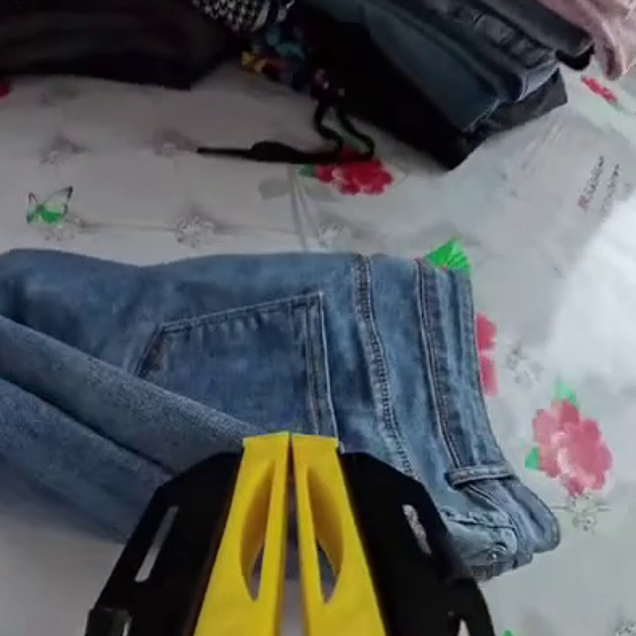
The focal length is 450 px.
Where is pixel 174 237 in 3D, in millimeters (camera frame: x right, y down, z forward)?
(-158, -96, 502)

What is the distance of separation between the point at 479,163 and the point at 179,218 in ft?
1.459

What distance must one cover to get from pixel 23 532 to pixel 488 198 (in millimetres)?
687

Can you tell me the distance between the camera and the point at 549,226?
62.6 cm

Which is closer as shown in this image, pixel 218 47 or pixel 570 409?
pixel 570 409

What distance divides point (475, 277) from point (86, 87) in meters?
0.659

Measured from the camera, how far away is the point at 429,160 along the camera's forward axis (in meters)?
0.649

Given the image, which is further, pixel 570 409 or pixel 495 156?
pixel 495 156

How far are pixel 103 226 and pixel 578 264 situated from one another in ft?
2.023

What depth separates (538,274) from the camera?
566 millimetres

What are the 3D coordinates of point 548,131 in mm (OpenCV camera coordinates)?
(425, -370, 785)

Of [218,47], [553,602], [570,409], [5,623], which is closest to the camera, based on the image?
[5,623]

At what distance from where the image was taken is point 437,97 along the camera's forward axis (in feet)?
1.855

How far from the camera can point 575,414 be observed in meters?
0.462

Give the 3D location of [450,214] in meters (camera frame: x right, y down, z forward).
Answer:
(0.171, -0.140, 0.591)

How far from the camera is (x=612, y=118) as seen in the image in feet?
2.996

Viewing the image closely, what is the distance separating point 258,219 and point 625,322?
0.500 metres

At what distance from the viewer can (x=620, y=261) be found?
626 millimetres

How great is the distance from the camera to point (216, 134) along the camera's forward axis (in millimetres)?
612

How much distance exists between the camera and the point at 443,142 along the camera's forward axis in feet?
2.034

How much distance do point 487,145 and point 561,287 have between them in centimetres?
27.6

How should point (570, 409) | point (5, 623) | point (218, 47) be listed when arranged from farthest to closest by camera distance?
1. point (218, 47)
2. point (570, 409)
3. point (5, 623)
